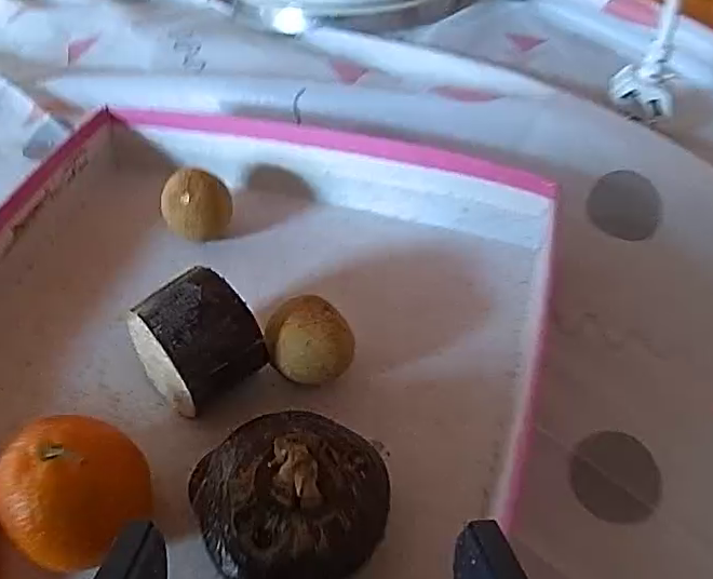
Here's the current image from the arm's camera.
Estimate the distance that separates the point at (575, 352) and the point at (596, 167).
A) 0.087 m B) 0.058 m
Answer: A)
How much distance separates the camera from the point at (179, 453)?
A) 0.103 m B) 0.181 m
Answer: B)
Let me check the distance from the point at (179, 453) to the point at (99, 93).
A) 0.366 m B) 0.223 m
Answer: B)
